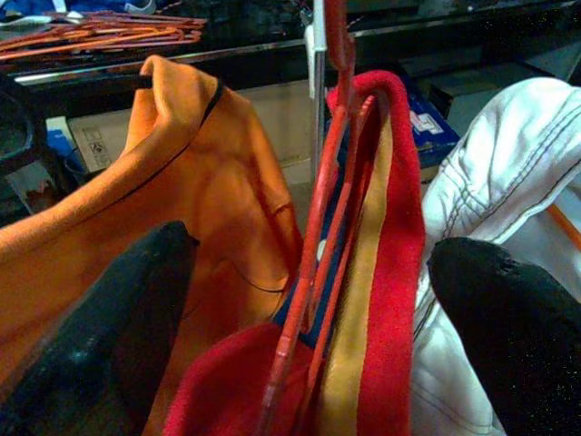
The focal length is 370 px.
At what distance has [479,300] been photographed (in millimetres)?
81

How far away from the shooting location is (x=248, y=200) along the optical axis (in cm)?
27.3

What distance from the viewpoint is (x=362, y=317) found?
122 millimetres

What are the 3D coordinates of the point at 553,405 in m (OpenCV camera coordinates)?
(0.044, 0.033, 0.063)

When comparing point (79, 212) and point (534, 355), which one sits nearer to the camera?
point (534, 355)

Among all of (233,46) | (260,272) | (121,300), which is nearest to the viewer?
(121,300)

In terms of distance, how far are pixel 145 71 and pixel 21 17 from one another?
728 millimetres

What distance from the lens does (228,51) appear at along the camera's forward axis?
62.3 cm

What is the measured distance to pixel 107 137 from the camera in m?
0.68

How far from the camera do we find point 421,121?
85.5cm

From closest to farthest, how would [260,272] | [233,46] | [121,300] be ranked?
[121,300]
[260,272]
[233,46]

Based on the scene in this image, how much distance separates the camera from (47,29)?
638 millimetres

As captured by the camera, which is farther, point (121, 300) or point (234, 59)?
point (234, 59)

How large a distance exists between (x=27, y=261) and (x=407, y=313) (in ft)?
0.51

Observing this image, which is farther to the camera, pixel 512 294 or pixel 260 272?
pixel 260 272

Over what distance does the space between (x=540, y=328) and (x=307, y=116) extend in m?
0.76

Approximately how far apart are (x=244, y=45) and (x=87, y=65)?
0.25 m

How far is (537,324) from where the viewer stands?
65 mm

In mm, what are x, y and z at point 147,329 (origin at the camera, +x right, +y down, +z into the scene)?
(-28, 22, 70)

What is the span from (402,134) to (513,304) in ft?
0.30

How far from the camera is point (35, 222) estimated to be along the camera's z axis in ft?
0.49

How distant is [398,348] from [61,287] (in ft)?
0.51

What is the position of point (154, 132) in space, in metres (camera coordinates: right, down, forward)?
(-0.071, -0.041, 0.190)
